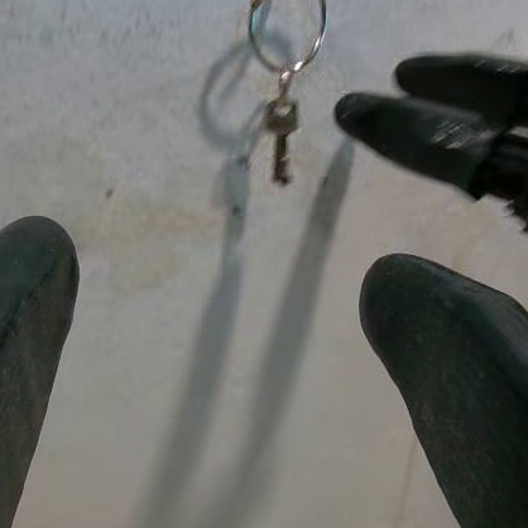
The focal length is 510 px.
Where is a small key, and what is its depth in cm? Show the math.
Location: (281, 110)
Edge pixels: (282, 97), (282, 185)
Size in the image = 185 - 97 = 88 px
True size ≈ 4.3 cm
Depth = focal length * true size / size in the image = 510 * 4.3 / 88 = 24.9 cm
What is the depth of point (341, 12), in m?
0.231
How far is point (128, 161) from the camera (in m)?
0.221
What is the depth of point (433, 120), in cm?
18.4
